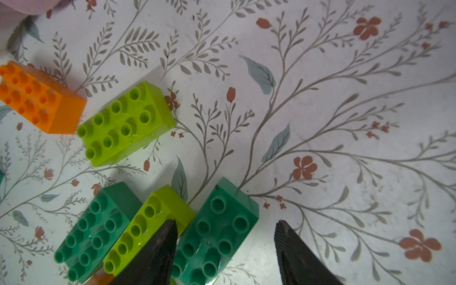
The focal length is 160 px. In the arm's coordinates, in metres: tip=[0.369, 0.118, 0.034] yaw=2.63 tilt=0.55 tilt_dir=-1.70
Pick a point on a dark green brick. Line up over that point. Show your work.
Dark green brick: pixel (216, 236)
Where the gripper would land: (227, 230)
Offset right in the picture ≈ -0.006 m
Offset up in the picture ≈ -0.005 m
Picture right, in the arm's axes = (cos(yaw), sin(yaw)) = (cos(2.63), sin(2.63)) = (-0.872, 0.490)
Picture up, in the arm's axes = (-sin(yaw), cos(yaw)) = (-0.490, -0.872)
Move = offset right × picture right + offset up × picture up = -0.006 × (-0.872, 0.490) + (-0.005) × (-0.490, -0.872) = (0.008, 0.001) m
New position = tip + move = (0.369, 0.118) + (0.008, 0.001) = (0.377, 0.119) m
Length of the move = √(0.008² + 0.001²) = 0.008 m
Lined up before moving (within 0.02 m)? 0.008 < 0.02, so yes
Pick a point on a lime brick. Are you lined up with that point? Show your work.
Lime brick: pixel (153, 216)
Where the gripper would land: (227, 230)
Offset right in the picture ≈ -0.050 m
Offset up in the picture ≈ 0.003 m
Picture right, in the arm's axes = (cos(yaw), sin(yaw)) = (cos(2.63), sin(2.63)) = (-0.872, 0.490)
Picture up, in the arm's axes = (-sin(yaw), cos(yaw)) = (-0.490, -0.872)
Move = offset right × picture right + offset up × picture up = -0.050 × (-0.872, 0.490) + 0.003 × (-0.490, -0.872) = (0.042, -0.027) m
New position = tip + move = (0.369, 0.118) + (0.042, -0.027) = (0.411, 0.091) m
Length of the move = √(0.042² + (-0.027)²) = 0.050 m
Lined up (within 0.02 m)? 0.050 ≥ 0.02, so no
